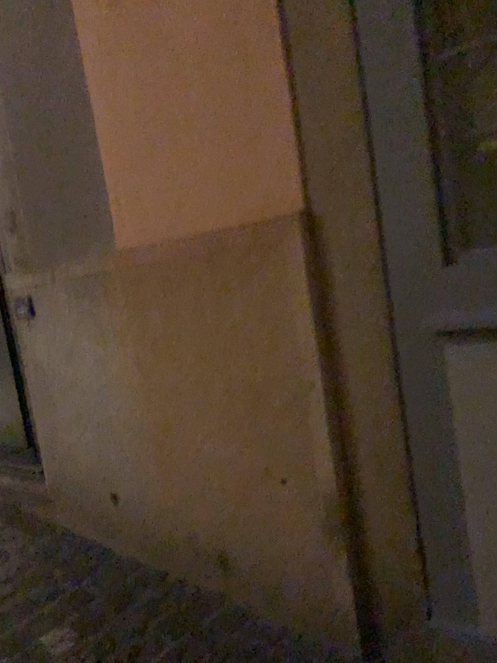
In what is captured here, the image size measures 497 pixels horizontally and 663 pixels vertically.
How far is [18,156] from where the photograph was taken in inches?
86.3

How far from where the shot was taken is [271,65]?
4.66 feet

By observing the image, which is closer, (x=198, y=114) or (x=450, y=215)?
(x=450, y=215)

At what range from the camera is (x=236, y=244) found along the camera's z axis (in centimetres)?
158

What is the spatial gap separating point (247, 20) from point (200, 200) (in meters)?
0.44

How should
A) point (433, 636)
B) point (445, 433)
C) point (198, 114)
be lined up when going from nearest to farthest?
point (445, 433) < point (433, 636) < point (198, 114)

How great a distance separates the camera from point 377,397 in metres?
1.43

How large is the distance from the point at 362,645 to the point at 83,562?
96cm

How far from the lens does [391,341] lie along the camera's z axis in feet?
4.52

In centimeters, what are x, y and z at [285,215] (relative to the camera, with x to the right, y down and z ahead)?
(9, -27, 147)

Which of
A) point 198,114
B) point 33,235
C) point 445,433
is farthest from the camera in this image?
point 33,235

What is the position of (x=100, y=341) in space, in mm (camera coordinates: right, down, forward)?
(-474, 33, 2013)

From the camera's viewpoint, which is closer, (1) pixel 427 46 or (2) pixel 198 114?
(1) pixel 427 46

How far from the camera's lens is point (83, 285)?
6.65ft

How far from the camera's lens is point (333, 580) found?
1579 mm

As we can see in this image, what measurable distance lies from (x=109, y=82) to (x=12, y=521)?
5.31 feet

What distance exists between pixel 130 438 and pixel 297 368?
2.48 feet

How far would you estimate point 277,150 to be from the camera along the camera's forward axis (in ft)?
4.78

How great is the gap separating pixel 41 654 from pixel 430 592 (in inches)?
39.8

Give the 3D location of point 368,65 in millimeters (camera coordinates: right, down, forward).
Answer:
(246, -546, 1288)

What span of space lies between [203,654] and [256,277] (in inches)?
37.9

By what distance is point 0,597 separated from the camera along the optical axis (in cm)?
189

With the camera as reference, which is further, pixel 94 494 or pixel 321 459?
pixel 94 494
